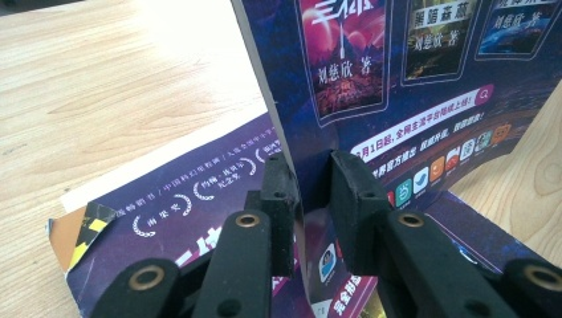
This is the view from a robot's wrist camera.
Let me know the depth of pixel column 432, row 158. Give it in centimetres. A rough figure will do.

around 16 cm

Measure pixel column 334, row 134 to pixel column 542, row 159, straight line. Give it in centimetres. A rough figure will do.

around 24 cm

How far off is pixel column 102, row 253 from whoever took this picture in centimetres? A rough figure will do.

around 13 cm

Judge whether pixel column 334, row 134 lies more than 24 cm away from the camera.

no

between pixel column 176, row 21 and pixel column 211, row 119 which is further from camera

pixel column 176, row 21

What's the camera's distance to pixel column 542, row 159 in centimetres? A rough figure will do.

around 24 cm

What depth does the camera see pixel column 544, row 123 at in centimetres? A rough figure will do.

around 26 cm

